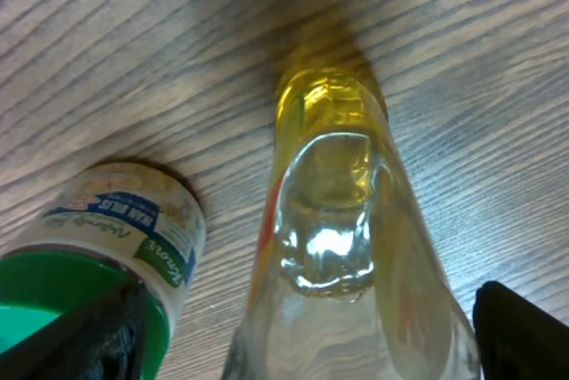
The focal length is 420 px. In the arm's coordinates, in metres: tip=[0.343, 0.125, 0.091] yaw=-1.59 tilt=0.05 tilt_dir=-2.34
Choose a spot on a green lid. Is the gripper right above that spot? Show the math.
Green lid: at (37, 284)
Spot straight below the gripper: (313, 125)
Error right in the image ≈ -0.081 m
Error up in the image ≈ -0.017 m
Image right, in the arm's axes = (cos(yaw), sin(yaw)) = (cos(-1.59), sin(-1.59)) = (-0.019, -1.000)
Image up, in the arm's axes = (-sin(yaw), cos(yaw)) = (1.000, -0.019)
Move = error right × image right + error up × image up = -0.081 × (-0.019, -1.000) + (-0.017) × (1.000, -0.019) = (-0.015, 0.081) m
Target = tip + move = (0.343, 0.125) + (-0.015, 0.081) = (0.328, 0.206) m
Distance to move = √((-0.015)² + 0.081²) = 0.082 m
Lined up (within 0.02 m)? 0.082 ≥ 0.02, so no
